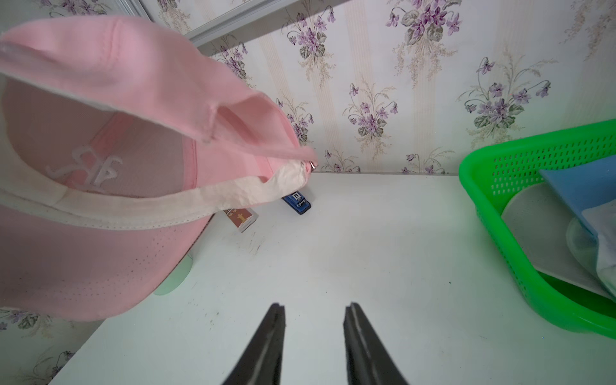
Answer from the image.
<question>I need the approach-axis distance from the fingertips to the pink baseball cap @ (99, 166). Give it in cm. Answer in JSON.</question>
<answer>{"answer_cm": 10.5}</answer>
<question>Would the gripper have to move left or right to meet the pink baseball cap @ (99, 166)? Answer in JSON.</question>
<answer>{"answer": "left"}</answer>
